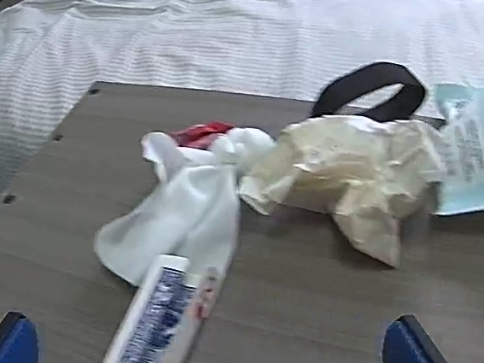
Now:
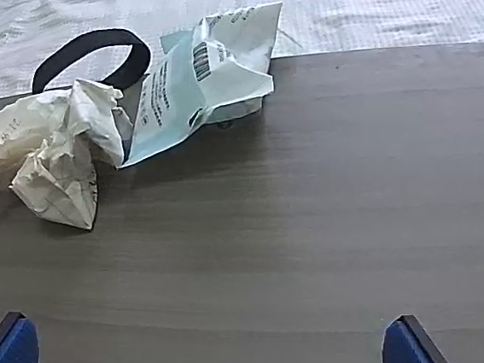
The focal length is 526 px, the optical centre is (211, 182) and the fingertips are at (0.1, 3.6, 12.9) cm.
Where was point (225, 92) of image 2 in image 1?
out of view
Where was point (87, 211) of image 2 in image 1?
[396, 249]
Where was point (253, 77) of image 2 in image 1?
out of view
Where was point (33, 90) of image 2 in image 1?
[325, 106]
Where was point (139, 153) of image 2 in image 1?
[451, 204]
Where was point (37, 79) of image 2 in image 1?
[327, 95]
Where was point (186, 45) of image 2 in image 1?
out of view
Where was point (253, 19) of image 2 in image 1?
out of view
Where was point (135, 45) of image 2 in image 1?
[407, 85]
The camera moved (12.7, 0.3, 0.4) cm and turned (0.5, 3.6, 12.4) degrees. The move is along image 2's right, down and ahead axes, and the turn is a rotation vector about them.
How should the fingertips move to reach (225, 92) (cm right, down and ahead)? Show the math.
Same point in image 1: out of view, so can't triangulate
Estimated depth ≈ 21.2 cm
Right of the camera = (x - centre x) * depth / focal length = (225 - 211) * 21.2 / 526 = 0.6 cm
Down from the camera = (y - centre y) * depth / focal length = (92 - 182) * 21.2 / 526 = -3.6 cm
Offset = (right, down, depth) - fingertips = (0.6, -3.6, 21.2) - (0.1, 3.6, 12.9) = (0.5, -7.2, 8.3) cm
Between the fingers? no
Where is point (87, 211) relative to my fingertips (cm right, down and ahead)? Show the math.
Same point in image 1: (396, 249)
Lens distortion: large, but it mostly cancels out here
Corrected for the turn = (396, 249) rotated by (-0.5, -3.6, -12.4) degrees = (370, 215)
Disparity in x = 370 - 87 = 283 px
Pixels from centre = 370 - 211 = 159 px
Depth = (focal length * move right - pixels from centre * move ahead) / disparity = (526 * 12.7 - 159 * 0.4) / 283 = (6680.2 - 63.6) / 283 = 6616.6 / 283 = 23.4 cm
Right of the camera = (x - centre x) * depth / focal length = (87 - 211) * 23.4 / 526 = -5.5 cm
Down from the camera = (y - centre y) * depth / focal length = (211 - 182) * 23.4 / 526 = 1.3 cm
Offset = (right, down, depth) - fingertips = (-5.5, 1.3, 23.4) - (0.1, 3.6, 12.9) = (-5.6, -2.3, 10.5) cm
Between the fingers? no
